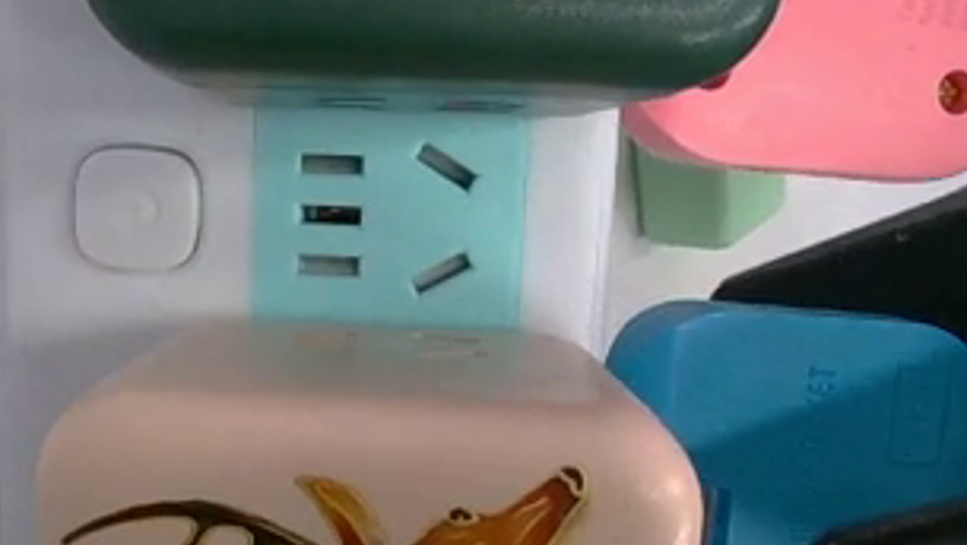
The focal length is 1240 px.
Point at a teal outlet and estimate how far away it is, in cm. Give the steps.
Position in the image: (391, 213)
Endpoints: (255, 218), (524, 218)
Size in the image = 524 − 255 = 269 px
Real size ≈ 3.2 cm
Depth = focal length × real size ÷ size in the image = 1240 × 3.2 ÷ 269 = 14.8 cm
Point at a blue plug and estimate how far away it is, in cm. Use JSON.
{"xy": [819, 419], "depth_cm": 17.5}
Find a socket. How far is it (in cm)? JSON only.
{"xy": [889, 64], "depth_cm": 16.9}
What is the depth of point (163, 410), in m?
0.10
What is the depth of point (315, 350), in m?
0.12
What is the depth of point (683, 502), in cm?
10.2
